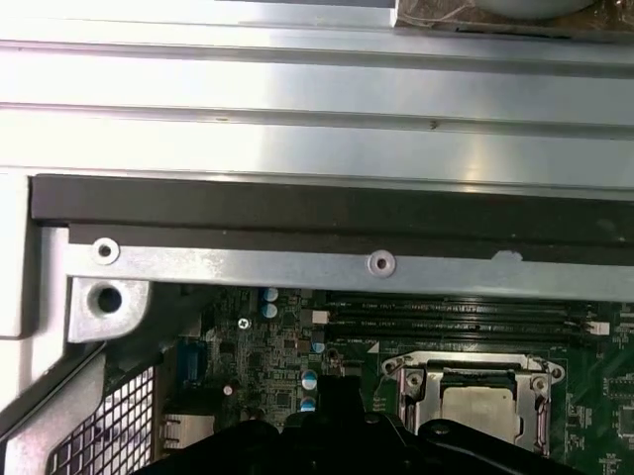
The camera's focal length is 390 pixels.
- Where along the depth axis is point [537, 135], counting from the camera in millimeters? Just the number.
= 252
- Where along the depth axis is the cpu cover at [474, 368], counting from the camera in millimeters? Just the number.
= 215
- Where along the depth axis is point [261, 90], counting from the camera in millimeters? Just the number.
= 247
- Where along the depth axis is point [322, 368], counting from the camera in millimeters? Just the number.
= 217
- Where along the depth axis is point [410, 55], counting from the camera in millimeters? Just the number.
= 250
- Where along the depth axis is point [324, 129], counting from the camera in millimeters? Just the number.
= 250
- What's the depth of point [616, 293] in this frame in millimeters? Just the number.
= 71
